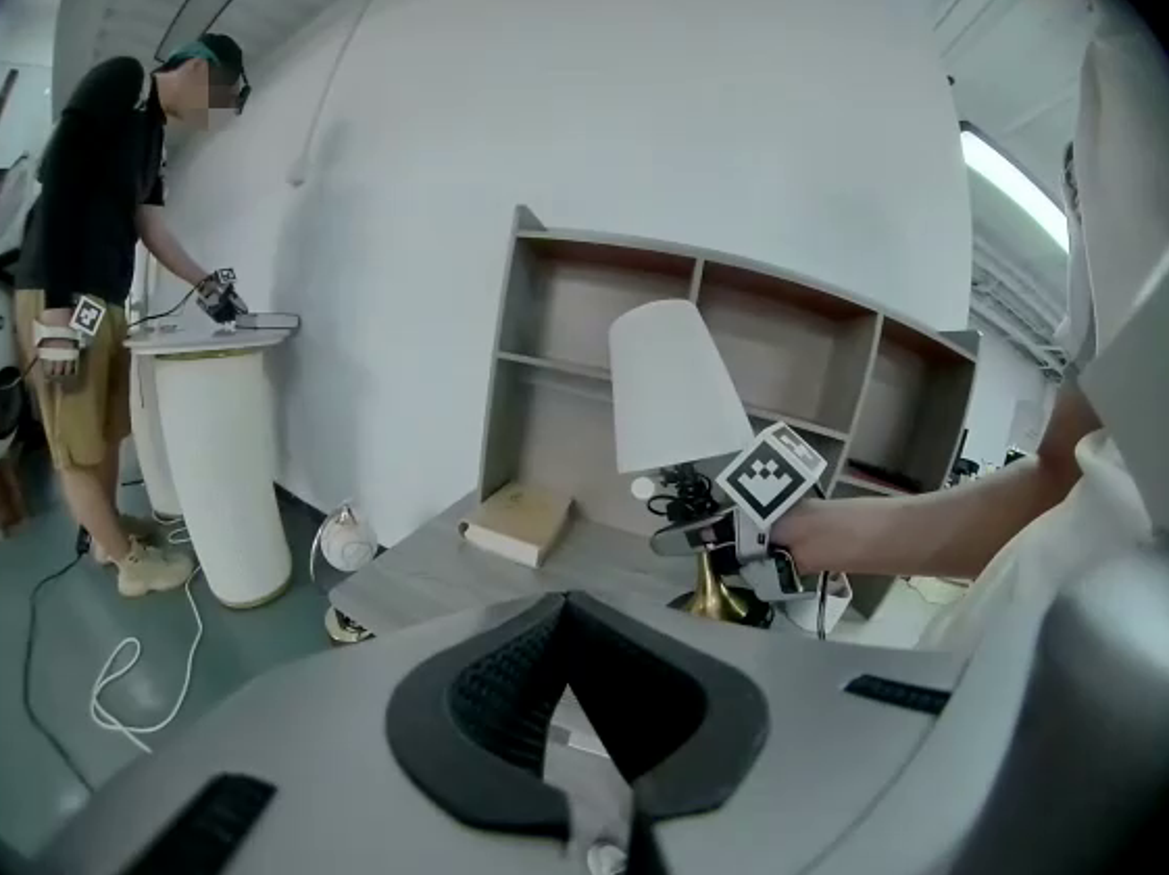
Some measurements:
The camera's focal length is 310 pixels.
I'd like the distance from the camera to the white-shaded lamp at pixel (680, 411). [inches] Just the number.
12.0
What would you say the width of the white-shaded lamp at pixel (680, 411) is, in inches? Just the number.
4.9
